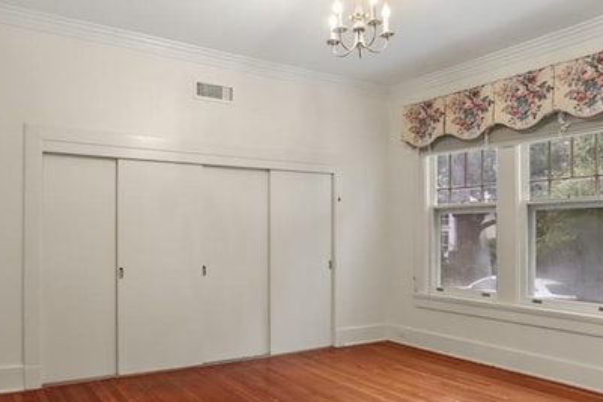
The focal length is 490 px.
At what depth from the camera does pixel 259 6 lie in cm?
389

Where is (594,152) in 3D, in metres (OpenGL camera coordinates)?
(2.42, 0.38, -4.43)

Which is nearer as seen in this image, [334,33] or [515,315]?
[334,33]

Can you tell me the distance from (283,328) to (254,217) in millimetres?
1227

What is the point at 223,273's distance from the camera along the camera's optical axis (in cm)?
474

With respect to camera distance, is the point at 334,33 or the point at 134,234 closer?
the point at 334,33

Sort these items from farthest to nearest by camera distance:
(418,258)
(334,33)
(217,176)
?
(418,258)
(217,176)
(334,33)

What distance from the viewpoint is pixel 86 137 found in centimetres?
402

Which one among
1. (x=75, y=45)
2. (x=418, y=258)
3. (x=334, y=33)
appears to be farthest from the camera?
(x=418, y=258)

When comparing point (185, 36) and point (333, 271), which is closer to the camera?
point (185, 36)

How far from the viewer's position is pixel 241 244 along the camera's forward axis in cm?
488

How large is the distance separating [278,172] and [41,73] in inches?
95.4

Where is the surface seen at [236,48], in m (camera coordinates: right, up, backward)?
(-0.64, 1.43, -4.74)

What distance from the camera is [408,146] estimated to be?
232 inches

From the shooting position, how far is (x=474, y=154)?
5349 mm

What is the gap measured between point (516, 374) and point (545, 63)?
2.80 meters

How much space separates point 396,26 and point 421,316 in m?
3.06

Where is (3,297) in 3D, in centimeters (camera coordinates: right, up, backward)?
(-235, -75, -354)

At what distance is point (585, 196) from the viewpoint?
443 cm

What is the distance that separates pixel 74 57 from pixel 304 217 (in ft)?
8.96

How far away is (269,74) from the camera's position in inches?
204

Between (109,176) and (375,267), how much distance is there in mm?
3265

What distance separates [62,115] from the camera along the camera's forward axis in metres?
3.96
